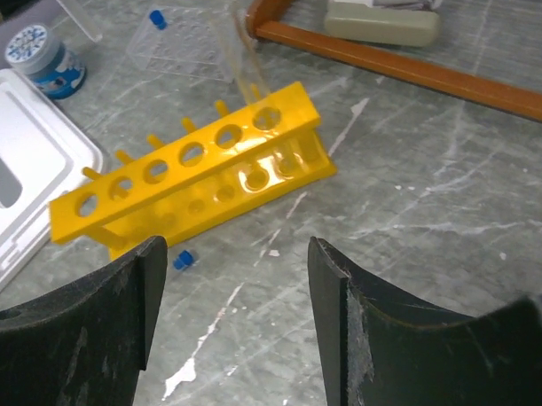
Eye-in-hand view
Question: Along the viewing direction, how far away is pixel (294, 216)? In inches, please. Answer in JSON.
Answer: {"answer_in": 13.8}

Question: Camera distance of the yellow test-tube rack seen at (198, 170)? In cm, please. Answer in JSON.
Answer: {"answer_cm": 28.7}

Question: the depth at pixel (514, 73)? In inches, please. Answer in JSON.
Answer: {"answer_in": 13.8}

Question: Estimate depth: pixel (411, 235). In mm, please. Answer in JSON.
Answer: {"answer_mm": 320}

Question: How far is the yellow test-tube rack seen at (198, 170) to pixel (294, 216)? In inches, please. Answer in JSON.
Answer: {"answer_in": 4.2}

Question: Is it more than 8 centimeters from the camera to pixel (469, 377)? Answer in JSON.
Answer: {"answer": false}

